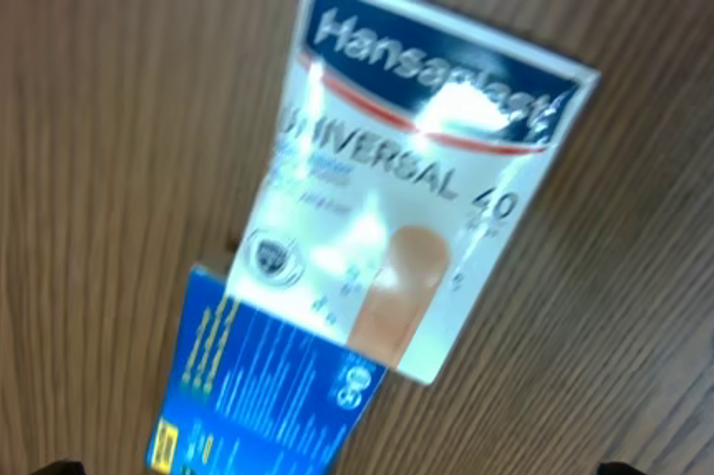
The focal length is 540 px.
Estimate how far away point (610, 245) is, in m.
0.179
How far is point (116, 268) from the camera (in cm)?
24.9
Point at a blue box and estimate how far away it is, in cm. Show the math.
Pixel: (272, 389)
Edges: (172, 365), (339, 451)
Size in pixels = √((339 − 172)² + (451 − 365)²) = 188 px
Physical size ≈ 7.6 cm
Distance = focal length × physical size / size in pixels = 540 × 7.6 / 188 = 21.8 cm
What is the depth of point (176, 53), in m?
0.198
